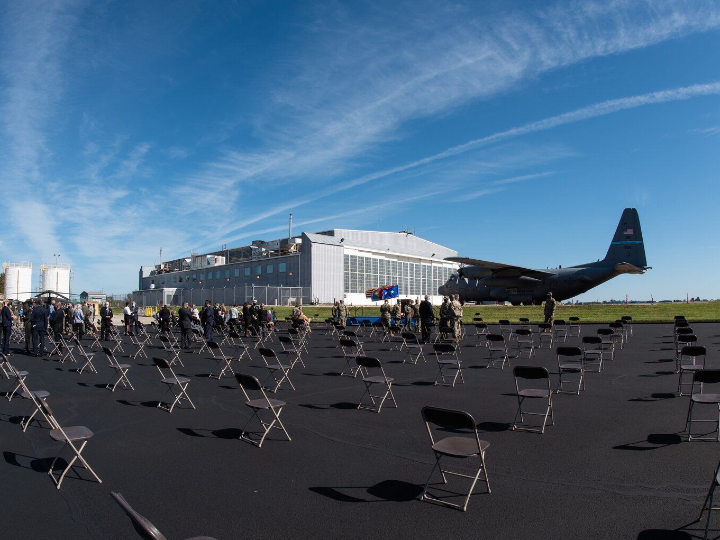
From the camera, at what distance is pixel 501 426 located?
694cm

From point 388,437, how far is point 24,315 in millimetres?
22085

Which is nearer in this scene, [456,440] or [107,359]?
[456,440]

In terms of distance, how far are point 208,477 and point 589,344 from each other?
651 inches

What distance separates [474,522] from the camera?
3.89m

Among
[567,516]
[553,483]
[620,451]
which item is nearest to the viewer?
[567,516]

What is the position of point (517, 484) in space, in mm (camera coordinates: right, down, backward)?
(1575, 2159, -4735)

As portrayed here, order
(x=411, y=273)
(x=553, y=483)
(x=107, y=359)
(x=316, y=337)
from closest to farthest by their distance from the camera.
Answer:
(x=553, y=483) → (x=107, y=359) → (x=316, y=337) → (x=411, y=273)

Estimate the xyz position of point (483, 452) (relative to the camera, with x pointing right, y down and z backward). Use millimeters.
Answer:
(1304, 1943, -5005)

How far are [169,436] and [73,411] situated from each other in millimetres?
2635

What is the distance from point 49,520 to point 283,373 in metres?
8.14

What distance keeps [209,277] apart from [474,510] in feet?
209

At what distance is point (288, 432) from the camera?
667 cm

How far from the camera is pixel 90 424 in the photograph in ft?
23.2

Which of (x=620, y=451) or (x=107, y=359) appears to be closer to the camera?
(x=620, y=451)

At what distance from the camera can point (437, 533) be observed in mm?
3741

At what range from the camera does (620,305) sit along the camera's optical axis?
3533 cm

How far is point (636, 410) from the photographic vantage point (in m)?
7.78

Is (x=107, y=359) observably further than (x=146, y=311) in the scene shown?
No

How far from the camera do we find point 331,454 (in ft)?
18.6

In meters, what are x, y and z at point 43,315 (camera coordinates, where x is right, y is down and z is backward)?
(-10.84, 1.59, -15.93)

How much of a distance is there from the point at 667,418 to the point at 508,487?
4102 mm

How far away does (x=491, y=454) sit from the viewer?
18.6ft
